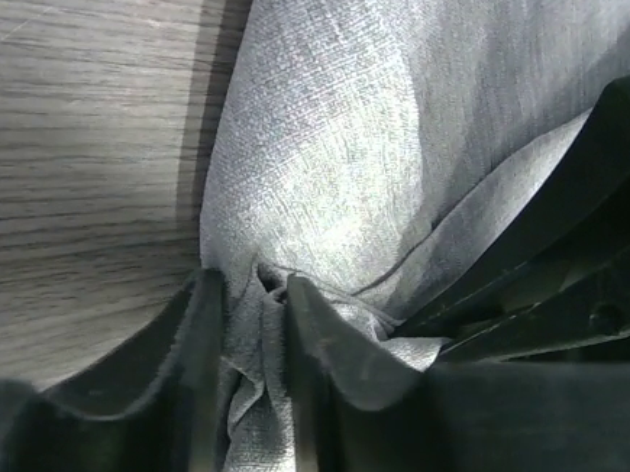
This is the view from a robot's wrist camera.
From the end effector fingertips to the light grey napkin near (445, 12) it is 4.1 inches.
